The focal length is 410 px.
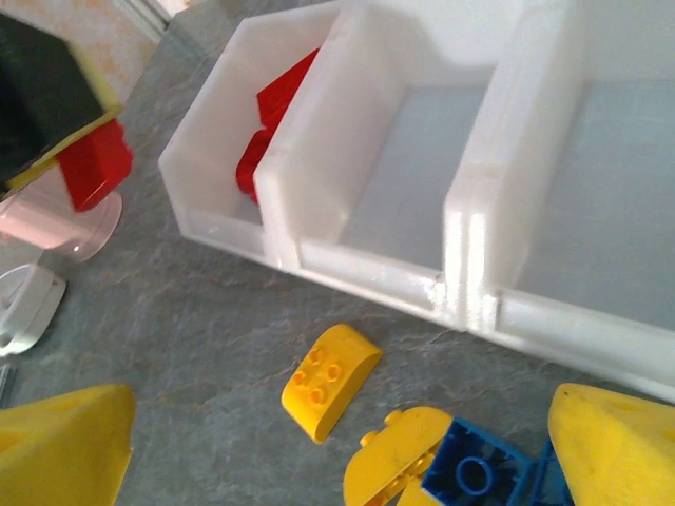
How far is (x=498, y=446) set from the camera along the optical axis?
0.158 m

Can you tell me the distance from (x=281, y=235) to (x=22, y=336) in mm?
337

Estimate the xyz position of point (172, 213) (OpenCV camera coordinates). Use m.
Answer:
(-0.170, -0.036, 0.413)

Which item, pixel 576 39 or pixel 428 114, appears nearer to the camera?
pixel 576 39

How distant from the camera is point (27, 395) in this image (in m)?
0.405

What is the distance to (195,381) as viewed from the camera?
0.305 meters

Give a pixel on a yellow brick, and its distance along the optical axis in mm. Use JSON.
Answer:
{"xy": [329, 380], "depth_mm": 225}

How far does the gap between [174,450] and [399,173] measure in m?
0.251

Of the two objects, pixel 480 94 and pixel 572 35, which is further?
pixel 480 94

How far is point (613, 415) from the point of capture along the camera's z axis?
7.4 cm

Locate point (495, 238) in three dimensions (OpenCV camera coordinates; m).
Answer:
(0.062, -0.004, 0.168)

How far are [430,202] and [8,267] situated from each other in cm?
58.0

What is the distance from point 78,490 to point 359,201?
24.1cm

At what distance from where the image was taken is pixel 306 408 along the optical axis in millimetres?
230

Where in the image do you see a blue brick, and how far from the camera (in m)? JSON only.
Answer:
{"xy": [480, 474], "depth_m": 0.163}

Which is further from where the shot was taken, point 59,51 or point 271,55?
point 271,55

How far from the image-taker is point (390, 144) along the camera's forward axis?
30.3 cm

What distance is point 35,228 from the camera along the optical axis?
408 millimetres

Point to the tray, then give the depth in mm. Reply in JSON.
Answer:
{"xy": [360, 269], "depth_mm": 224}

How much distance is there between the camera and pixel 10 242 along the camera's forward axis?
0.548m
